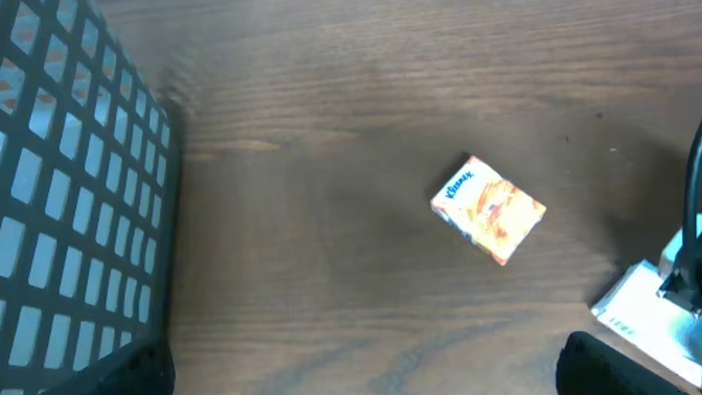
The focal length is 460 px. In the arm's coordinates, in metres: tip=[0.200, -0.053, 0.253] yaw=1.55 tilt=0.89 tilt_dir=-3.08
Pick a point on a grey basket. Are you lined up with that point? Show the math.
Grey basket: at (44, 149)
Going straight down, the gripper lands at: (399, 391)
Gap right in the picture ≈ -0.176 m
Gap up in the picture ≈ 0.110 m
Picture right, in the arm's axes = (cos(yaw), sin(yaw)) = (cos(1.55), sin(1.55)) = (0.021, 1.000)
Picture up, in the arm's axes = (-sin(yaw), cos(yaw)) = (-1.000, 0.021)
Move = gap right × picture right + gap up × picture up = -0.176 × (0.021, 1.000) + 0.110 × (-1.000, 0.021) = (-0.114, -0.174) m
New position = tip + move = (0.200, -0.053) + (-0.114, -0.174) = (0.086, -0.227) m
Length of the move = √((-0.114)² + (-0.174)²) = 0.208 m
Lined up (within 0.02 m)? 0.208 ≥ 0.02, so no
